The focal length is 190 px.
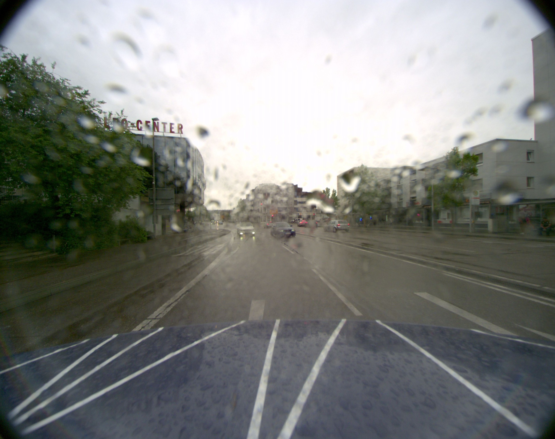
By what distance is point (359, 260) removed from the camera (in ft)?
25.4

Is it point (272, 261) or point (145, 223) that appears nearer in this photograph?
point (272, 261)

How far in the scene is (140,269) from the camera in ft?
25.4

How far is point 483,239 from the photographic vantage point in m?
12.6

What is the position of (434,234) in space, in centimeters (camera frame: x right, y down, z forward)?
(1312, 111, 1643)

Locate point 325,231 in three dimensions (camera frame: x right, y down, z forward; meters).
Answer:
(6.08, 1.22, 25.33)

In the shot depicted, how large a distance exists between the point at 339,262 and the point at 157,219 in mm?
20161

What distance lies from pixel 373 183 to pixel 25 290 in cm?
3740

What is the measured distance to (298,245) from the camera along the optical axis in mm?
12284

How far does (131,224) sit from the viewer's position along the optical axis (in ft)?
51.3

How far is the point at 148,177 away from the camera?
1140 cm

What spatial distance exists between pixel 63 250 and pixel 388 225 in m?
39.9

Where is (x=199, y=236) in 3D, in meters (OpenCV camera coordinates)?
(-9.53, 1.74, 23.60)

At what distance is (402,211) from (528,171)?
15.1 m

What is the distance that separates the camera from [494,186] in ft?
65.1

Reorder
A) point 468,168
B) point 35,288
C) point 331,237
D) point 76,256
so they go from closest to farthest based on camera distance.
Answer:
point 35,288, point 76,256, point 331,237, point 468,168

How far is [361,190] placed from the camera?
3273cm

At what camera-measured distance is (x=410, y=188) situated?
1198 inches

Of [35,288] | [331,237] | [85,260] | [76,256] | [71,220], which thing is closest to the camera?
[35,288]

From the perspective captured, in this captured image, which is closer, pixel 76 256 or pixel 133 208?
pixel 76 256

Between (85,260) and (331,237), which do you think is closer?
(85,260)

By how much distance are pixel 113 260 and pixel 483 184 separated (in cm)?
3228

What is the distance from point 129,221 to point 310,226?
1101 inches
